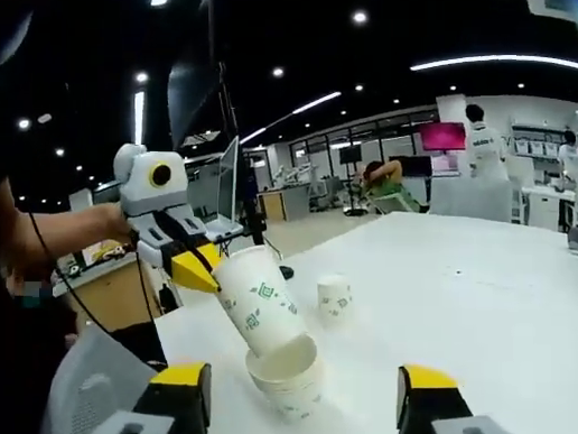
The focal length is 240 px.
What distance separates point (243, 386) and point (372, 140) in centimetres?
582.5

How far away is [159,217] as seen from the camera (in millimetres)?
243

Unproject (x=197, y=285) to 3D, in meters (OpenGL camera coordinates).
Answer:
(-0.079, -0.056, -0.185)

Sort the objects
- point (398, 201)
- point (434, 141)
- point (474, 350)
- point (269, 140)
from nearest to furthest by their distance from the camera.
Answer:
point (474, 350), point (398, 201), point (434, 141), point (269, 140)

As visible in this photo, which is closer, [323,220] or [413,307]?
[413,307]

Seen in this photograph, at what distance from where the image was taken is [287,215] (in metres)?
5.127

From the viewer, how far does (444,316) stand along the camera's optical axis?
0.321m

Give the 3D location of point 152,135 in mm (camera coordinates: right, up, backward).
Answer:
(-2677, 1715, -3940)

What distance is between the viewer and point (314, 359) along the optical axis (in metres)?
0.181

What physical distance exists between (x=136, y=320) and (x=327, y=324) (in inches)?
73.68

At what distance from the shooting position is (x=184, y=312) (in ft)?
1.721

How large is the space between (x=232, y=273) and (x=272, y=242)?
3.566 m

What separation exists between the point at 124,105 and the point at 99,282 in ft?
8.482

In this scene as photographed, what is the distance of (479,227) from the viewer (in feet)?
2.370

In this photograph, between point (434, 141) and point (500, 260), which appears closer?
point (500, 260)

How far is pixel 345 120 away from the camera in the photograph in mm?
5473

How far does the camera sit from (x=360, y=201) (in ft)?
16.253
